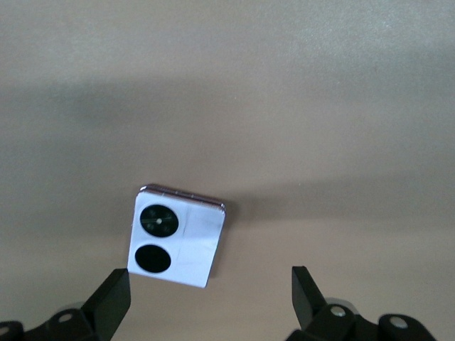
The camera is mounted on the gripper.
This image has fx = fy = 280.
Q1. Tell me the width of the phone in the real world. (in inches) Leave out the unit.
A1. 2.8

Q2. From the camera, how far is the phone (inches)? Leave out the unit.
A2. 8.8

